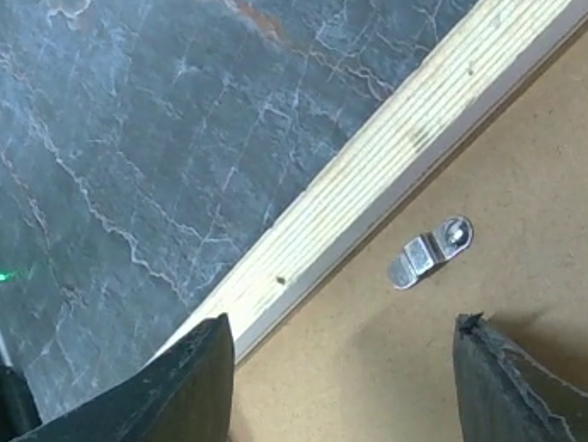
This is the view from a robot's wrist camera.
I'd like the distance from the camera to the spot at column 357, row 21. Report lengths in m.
0.19 m.

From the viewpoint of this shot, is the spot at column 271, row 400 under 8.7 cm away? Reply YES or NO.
NO

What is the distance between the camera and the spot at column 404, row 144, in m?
That's 0.15 m.

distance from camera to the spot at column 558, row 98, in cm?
About 14 cm from the camera.

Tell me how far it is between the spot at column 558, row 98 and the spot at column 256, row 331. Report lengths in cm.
Around 9 cm, point to point.

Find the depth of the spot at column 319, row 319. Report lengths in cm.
Roughly 18 cm from the viewpoint.

